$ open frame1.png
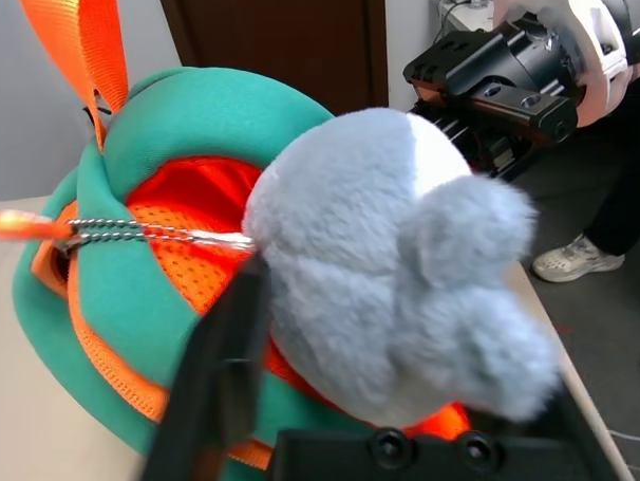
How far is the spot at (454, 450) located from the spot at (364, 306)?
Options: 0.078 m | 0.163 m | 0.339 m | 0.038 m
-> 0.038 m
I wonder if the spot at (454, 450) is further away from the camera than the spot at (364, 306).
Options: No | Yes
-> No
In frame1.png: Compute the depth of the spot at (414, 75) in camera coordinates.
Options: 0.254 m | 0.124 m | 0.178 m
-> 0.178 m
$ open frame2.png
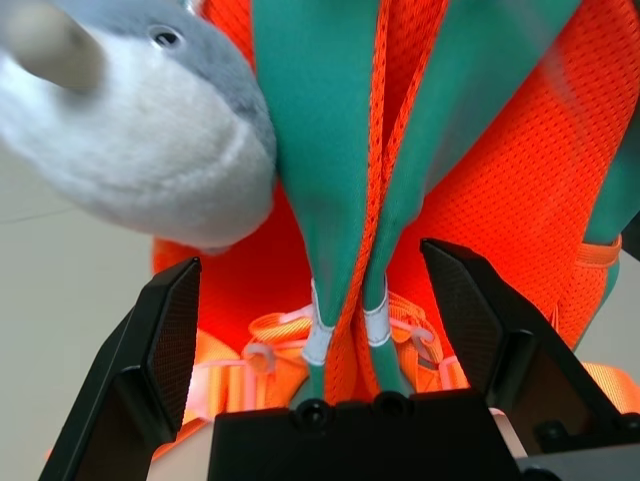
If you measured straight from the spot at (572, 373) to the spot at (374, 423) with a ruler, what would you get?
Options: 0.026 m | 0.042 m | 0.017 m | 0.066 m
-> 0.042 m
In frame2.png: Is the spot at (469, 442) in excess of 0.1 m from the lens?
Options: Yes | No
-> No
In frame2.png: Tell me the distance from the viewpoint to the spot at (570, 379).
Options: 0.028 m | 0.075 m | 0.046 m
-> 0.075 m
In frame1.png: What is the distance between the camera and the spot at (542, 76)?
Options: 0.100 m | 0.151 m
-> 0.151 m
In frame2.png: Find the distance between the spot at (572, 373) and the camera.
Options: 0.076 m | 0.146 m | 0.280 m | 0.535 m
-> 0.076 m
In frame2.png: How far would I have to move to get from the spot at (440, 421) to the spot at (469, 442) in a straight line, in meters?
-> 0.005 m
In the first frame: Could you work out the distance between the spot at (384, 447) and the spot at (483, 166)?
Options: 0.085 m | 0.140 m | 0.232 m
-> 0.140 m
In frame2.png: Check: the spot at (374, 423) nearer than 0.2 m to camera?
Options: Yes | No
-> Yes
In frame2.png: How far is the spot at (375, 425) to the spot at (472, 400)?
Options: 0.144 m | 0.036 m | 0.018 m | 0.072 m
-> 0.018 m
